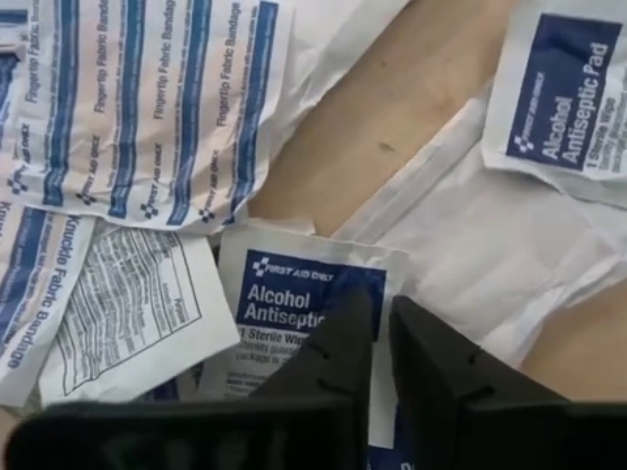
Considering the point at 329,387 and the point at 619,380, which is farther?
the point at 619,380

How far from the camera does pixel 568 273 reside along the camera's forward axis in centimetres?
9.4

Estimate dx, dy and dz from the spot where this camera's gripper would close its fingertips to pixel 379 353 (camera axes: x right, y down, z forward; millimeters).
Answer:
(-2, 8, -9)

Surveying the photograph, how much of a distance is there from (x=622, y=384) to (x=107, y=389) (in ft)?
0.380

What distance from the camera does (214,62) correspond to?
98 mm

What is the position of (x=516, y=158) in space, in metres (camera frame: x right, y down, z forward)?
(0.047, -0.018, 0.095)

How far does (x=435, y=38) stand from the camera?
0.328ft

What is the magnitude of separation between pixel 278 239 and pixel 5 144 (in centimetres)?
6.9

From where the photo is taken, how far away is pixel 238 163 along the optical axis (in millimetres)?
99

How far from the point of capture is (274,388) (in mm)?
62

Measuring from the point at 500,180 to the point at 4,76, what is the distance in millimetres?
121

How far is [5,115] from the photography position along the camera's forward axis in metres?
0.105

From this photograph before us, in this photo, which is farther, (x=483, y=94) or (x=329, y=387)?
(x=483, y=94)

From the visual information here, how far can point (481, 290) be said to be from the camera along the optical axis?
96mm

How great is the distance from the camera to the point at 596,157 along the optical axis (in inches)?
3.63

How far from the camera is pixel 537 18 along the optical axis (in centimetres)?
9.4

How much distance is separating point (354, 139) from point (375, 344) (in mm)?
49

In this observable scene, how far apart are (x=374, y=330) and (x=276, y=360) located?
24 mm

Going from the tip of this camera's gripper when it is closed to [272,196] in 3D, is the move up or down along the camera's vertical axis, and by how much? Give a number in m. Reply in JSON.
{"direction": "up", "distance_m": 0.029}

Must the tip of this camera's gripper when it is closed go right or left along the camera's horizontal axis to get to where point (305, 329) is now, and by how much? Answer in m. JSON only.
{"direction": "left", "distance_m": 0.020}

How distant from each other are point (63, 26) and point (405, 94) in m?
0.080

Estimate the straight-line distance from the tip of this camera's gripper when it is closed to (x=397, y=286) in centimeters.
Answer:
1.3

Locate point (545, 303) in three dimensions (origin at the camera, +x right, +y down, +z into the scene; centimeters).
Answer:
(5.3, 1.6, 9.3)

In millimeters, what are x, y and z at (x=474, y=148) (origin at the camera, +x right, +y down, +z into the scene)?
(38, -21, 98)
